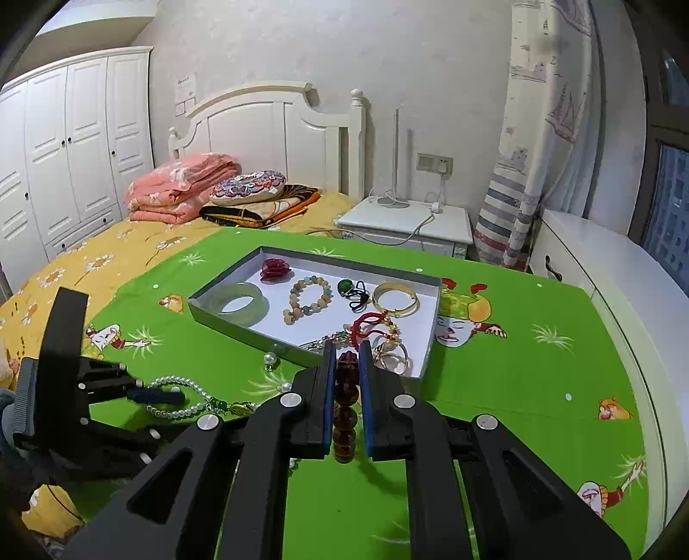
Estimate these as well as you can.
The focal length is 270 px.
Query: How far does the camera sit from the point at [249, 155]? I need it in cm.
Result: The point at [249, 155] has a depth from the camera of 140.0 centimeters.
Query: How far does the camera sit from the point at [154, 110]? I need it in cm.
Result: The point at [154, 110] has a depth from the camera of 147.4 centimeters.
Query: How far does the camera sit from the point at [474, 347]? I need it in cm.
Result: The point at [474, 347] has a depth from the camera of 27.0 centimeters.
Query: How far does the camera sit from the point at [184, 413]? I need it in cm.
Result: The point at [184, 413] has a depth from the camera of 19.6 centimeters.
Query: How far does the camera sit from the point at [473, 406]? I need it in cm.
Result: The point at [473, 406] has a depth from the camera of 20.8 centimeters.
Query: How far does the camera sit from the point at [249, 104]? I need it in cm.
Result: The point at [249, 104] has a depth from the camera of 120.5 centimeters.
